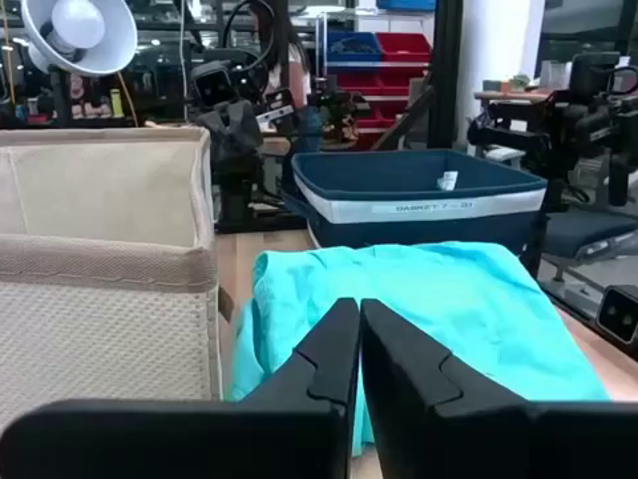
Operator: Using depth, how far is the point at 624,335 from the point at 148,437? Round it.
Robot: About 0.47 meters, straight-line.
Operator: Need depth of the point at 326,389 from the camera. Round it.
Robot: Estimated at 0.06 meters.
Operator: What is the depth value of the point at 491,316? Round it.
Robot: The camera is 0.38 meters from the point at 491,316.
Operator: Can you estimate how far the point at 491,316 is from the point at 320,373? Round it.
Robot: Looks like 0.35 meters.
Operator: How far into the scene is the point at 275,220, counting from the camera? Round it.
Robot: That's 0.65 meters.
